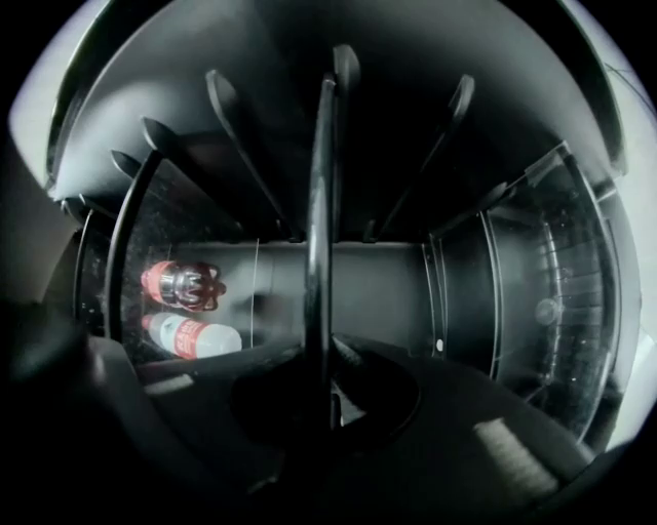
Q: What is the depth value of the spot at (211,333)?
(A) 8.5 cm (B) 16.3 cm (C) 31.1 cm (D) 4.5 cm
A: (B)
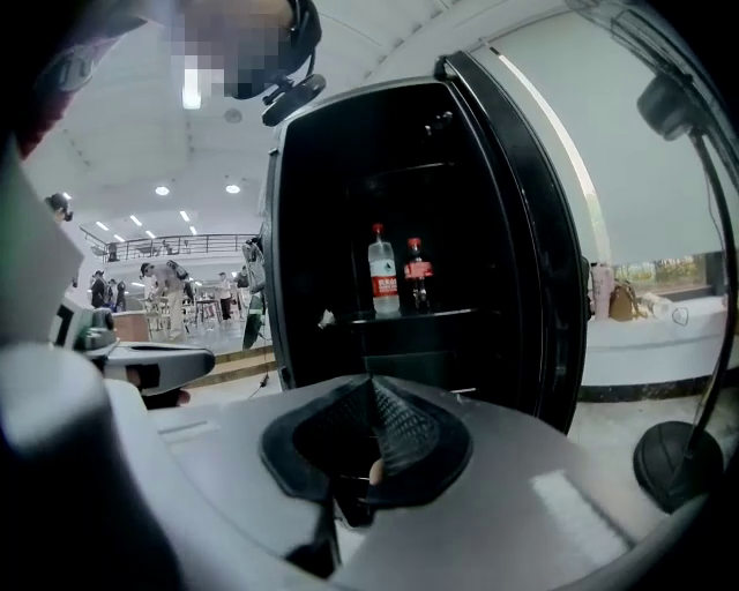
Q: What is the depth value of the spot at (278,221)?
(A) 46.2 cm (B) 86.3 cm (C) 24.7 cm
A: (C)
